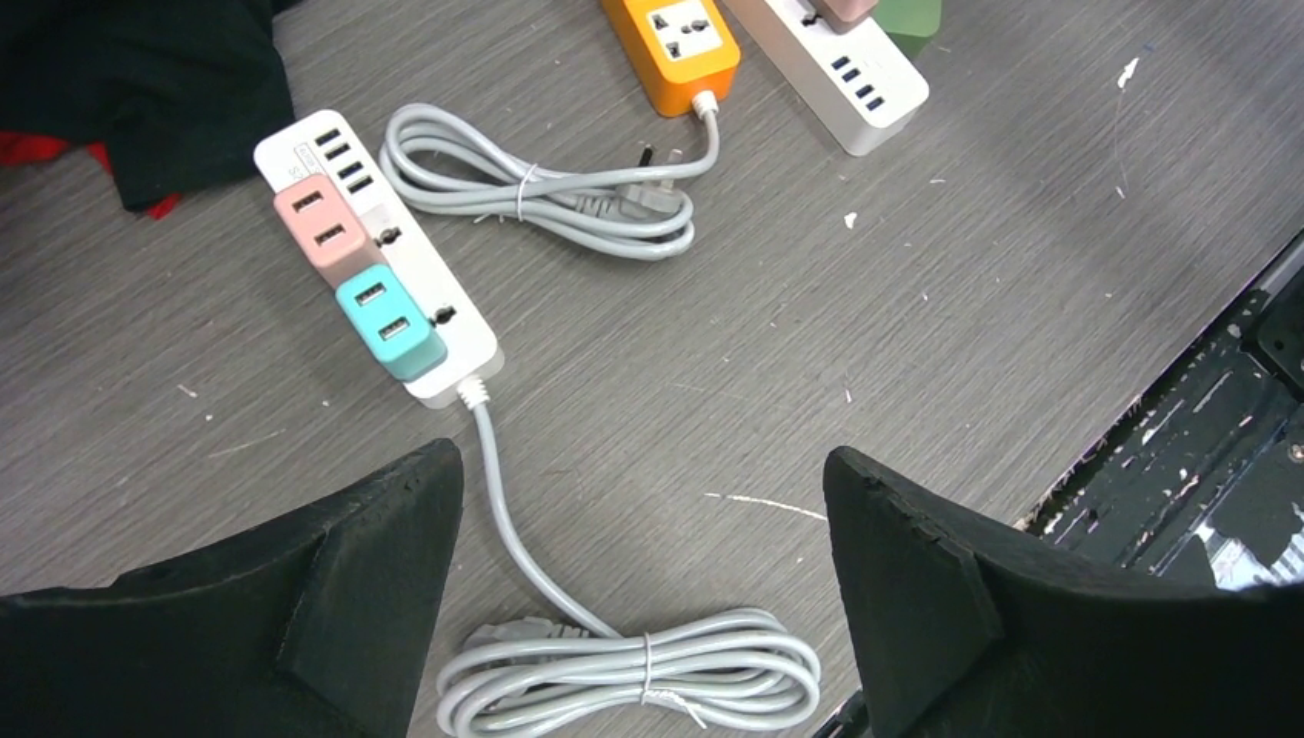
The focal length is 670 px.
Width of the teal plug near <382, 311> greater than 1 cm? (Y/N)
Answer:
Y
Work out how far the white plastic power strip near <291, 152> is from the camera's viewpoint. [cm] Roughly is fine. Number only.
Answer:
33
How long is the teal plug near <382, 311> in actual size, in cm? Roughly is fine. Number only.
Answer:
5
Estimate the distance between the camera and the teal plug near <382, 311>. [cm] Roughly is fine. Number only.
Answer:
27
